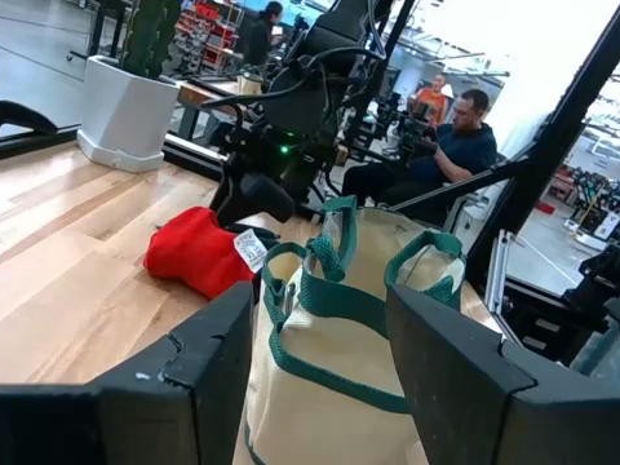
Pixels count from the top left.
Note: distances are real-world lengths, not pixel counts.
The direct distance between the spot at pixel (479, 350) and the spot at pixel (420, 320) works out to 1.6 centimetres.
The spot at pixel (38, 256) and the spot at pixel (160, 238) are 11.0 centimetres apart.
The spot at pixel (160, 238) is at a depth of 40.2 centimetres.
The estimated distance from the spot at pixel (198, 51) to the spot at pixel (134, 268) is 406.1 centimetres.
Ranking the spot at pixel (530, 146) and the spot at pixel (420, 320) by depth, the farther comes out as the spot at pixel (530, 146).
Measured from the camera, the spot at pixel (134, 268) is 41.0 centimetres away.
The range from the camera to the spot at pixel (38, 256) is 36.5 centimetres.
